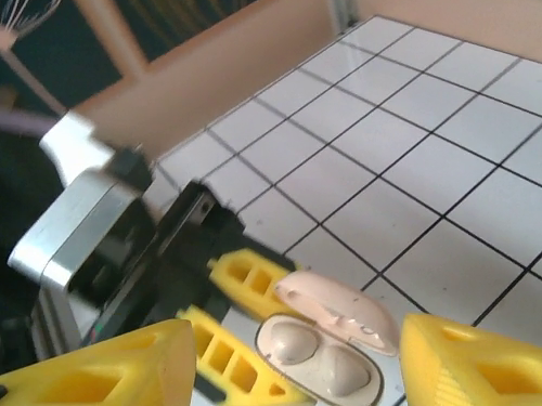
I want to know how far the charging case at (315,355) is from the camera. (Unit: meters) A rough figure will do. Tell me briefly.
Measured from the camera, the charging case at (315,355) is 0.16m away.
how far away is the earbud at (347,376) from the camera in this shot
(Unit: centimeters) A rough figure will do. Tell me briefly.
From the viewpoint of this photo, the earbud at (347,376) is 15cm away.
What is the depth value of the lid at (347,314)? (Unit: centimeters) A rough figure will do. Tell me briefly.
Along the camera's viewing axis, the lid at (347,314) is 16cm out.
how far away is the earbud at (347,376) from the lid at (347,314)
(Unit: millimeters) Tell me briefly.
The lid at (347,314) and the earbud at (347,376) are 21mm apart.
